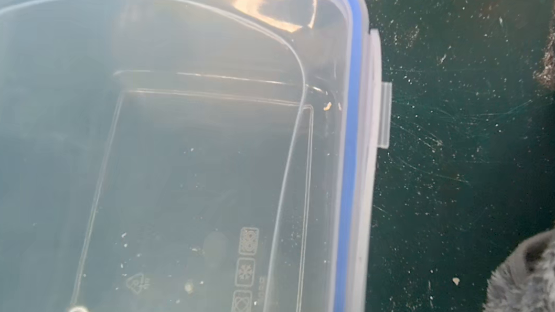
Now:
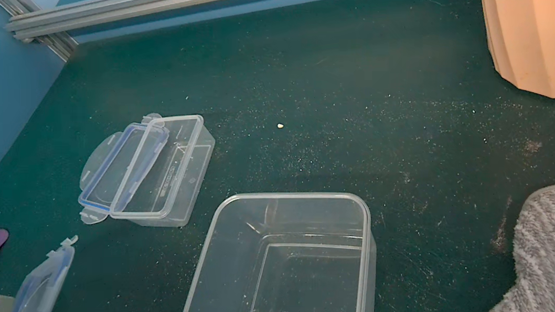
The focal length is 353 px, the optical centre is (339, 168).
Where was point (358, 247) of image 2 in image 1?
[310, 120]
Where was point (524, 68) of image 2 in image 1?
out of view
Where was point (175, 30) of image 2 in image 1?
out of view
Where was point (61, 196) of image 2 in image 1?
out of view
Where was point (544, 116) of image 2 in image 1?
out of view
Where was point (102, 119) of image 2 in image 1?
out of view
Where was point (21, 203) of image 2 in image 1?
out of view
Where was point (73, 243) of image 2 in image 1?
out of view
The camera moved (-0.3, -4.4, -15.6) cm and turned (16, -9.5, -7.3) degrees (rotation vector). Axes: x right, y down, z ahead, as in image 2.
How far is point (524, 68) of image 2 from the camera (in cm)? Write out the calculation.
Same point in image 1: out of view, so can't triangulate
Depth by eye ≈ 35.5 cm
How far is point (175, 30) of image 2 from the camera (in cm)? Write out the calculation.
Same point in image 1: out of view, so can't triangulate
Depth by eye ≈ 68.3 cm
